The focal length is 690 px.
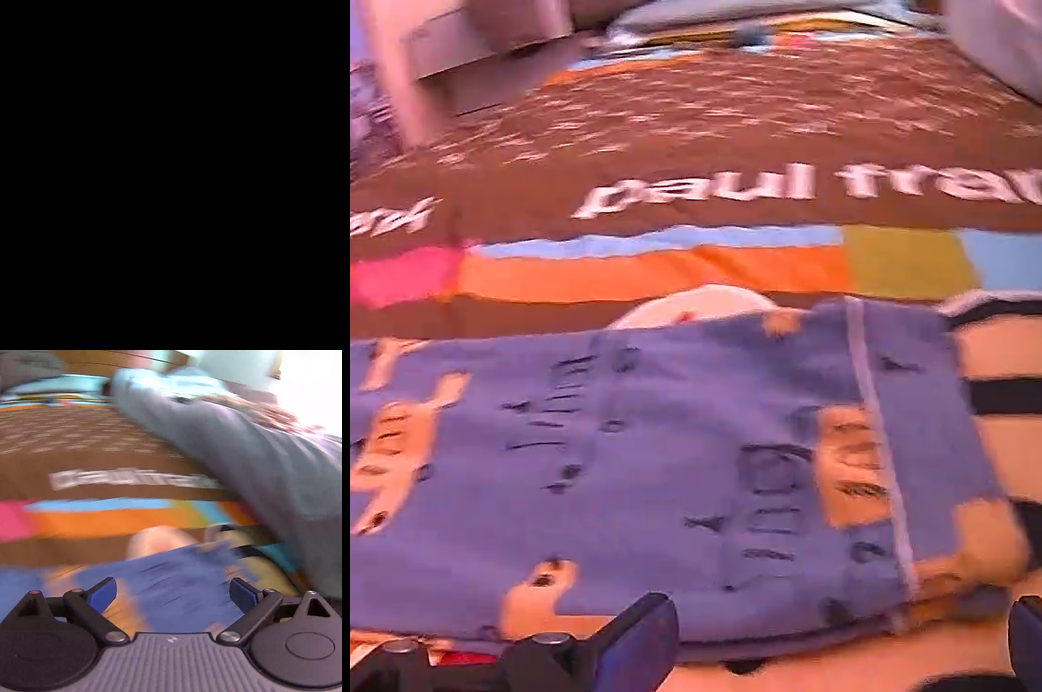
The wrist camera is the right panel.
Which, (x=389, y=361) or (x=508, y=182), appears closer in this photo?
(x=389, y=361)

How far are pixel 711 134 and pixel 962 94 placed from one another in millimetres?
252

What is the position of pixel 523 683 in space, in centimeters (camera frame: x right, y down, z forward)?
(-2.3, 4.0, 7.7)

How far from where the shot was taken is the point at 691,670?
16.3cm

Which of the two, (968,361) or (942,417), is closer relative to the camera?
(942,417)

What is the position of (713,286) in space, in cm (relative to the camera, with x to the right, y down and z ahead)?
(0.8, -3.0, 34.5)

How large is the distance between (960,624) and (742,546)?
0.067 meters

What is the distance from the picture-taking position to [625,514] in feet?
0.701

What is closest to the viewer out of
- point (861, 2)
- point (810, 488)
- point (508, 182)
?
point (810, 488)

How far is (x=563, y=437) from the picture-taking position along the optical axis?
24.8cm

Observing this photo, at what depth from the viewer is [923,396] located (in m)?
0.226

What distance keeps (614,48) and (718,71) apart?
0.515m

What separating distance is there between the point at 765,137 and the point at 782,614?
0.492 meters

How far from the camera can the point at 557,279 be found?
1.315ft

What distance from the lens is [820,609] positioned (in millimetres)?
166

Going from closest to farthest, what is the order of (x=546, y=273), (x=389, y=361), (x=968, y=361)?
1. (x=968, y=361)
2. (x=389, y=361)
3. (x=546, y=273)

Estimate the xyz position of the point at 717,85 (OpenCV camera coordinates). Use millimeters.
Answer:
(16, -347, 876)

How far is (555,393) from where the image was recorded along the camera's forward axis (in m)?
0.277

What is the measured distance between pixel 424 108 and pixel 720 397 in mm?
1572

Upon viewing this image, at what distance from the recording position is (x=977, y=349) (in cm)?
25.5

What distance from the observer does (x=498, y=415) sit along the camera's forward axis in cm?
27.0

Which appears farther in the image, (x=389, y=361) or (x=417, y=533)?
(x=389, y=361)

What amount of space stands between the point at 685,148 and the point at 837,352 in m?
0.392
